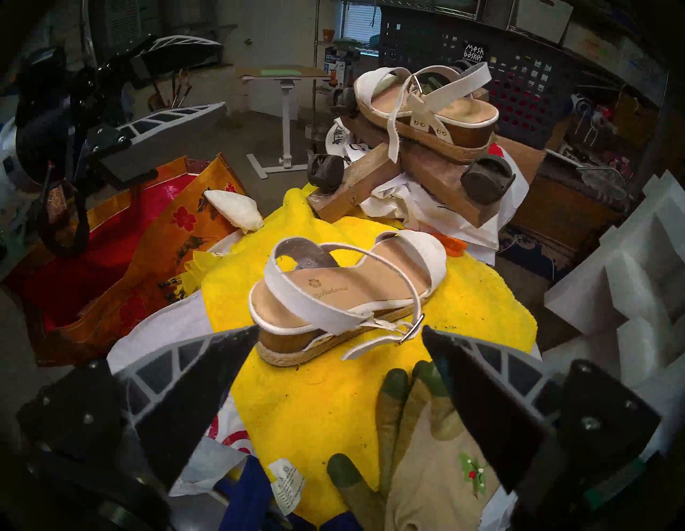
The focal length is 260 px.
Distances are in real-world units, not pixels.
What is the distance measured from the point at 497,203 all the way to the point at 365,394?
0.252 metres

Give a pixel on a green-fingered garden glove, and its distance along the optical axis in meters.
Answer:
[426, 463], 0.177 meters

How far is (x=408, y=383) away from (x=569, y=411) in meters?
0.166

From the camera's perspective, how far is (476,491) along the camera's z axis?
168mm

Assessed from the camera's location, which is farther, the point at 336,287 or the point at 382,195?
the point at 382,195

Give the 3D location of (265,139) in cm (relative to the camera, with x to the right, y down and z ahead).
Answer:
(-74.1, -121.2, 254.8)

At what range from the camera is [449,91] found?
24.2 centimetres

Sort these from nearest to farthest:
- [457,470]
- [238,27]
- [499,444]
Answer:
[499,444] → [457,470] → [238,27]

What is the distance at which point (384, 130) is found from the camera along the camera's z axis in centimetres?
38.7

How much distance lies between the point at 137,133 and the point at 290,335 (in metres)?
0.159

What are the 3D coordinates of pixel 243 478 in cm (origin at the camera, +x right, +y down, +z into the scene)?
(-7.3, 16.8, 17.2)

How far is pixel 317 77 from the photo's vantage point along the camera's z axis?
175.6 cm

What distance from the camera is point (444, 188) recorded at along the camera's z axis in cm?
31.6

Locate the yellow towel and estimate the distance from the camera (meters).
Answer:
[334, 408], 0.213 meters

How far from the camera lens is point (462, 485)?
0.559ft

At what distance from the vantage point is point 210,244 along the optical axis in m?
0.384

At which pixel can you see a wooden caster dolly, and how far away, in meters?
(426, 174), 0.333 meters

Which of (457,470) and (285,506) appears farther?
(457,470)

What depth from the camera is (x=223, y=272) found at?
26.8cm

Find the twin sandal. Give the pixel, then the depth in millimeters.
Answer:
[426,107], 275 millimeters

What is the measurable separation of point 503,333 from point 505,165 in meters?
0.178
